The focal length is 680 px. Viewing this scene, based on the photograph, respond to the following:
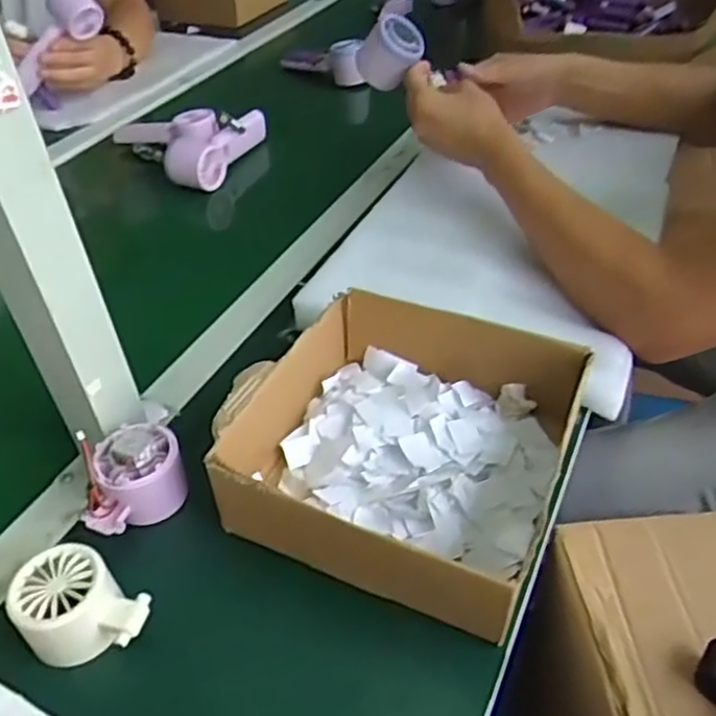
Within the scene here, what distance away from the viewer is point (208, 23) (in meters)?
1.27

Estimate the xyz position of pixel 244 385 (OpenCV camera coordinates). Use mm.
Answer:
(-76, 19, 461)

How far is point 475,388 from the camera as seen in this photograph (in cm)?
54.3

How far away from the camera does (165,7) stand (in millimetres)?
1297

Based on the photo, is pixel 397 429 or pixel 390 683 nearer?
pixel 390 683

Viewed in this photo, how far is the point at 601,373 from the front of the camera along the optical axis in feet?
1.79

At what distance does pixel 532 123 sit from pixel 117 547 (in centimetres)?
65.8

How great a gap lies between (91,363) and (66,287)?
0.06m

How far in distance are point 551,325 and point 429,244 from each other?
5.88 inches

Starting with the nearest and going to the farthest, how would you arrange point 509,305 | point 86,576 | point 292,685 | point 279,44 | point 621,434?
point 86,576 → point 292,685 → point 509,305 → point 621,434 → point 279,44

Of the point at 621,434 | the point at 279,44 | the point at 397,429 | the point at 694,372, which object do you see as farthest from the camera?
the point at 279,44

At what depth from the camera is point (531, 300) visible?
0.62m

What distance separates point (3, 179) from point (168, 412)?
0.24 meters

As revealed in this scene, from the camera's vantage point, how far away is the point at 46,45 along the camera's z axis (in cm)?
90.6

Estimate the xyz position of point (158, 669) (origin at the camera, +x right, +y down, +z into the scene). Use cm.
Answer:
(-12.8, 19.9, 43.7)

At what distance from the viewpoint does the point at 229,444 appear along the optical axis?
0.43 m

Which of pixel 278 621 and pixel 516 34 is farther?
pixel 516 34

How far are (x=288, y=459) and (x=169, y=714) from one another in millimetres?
179

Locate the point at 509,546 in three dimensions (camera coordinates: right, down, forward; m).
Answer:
(0.097, 0.120, 0.435)

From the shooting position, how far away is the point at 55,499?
1.604 ft

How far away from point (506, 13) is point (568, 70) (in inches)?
12.08

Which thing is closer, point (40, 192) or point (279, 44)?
point (40, 192)

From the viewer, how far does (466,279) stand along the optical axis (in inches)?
25.95
